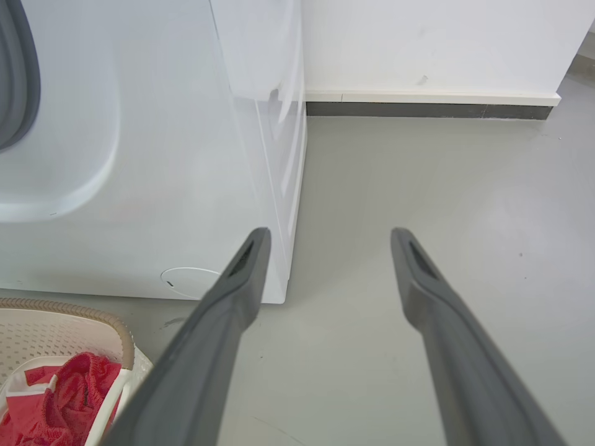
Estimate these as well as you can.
**Calculate the distance from the point at <299, 425> to the dark skirting located at <426, 110>.
A) 0.404 m
B) 1.572 m
C) 3.101 m
D) 0.797 m**
D

**Between the point at <142, 230> and the dark skirting located at <426, 110>, which is further from where the shot was taken?
A) the point at <142, 230>
B) the dark skirting located at <426, 110>**
B

**Could you estimate how far the point at <69, 91> is from the camera?
A) 0.130 m
B) 0.250 m**
B

